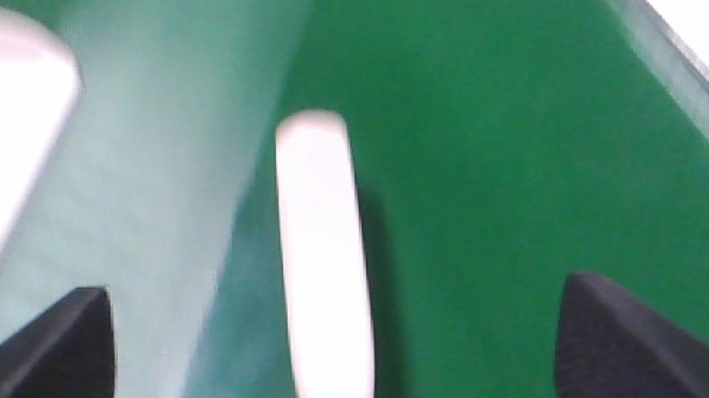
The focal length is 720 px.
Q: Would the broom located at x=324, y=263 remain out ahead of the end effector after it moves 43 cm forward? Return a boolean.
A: False
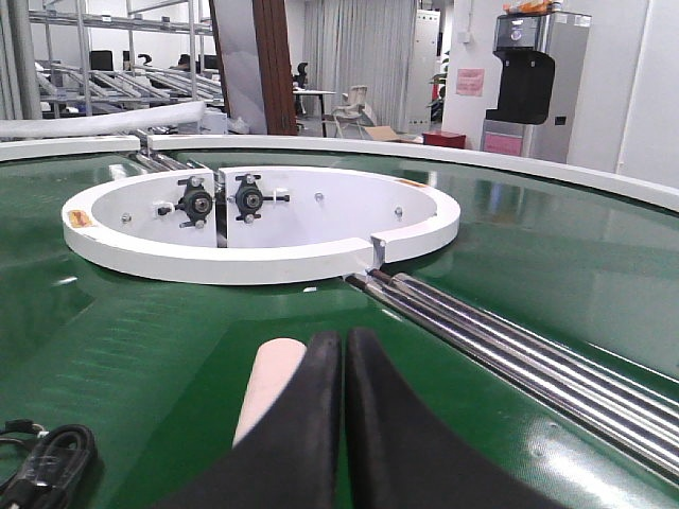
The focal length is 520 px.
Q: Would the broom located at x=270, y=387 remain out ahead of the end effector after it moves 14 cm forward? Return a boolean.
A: True
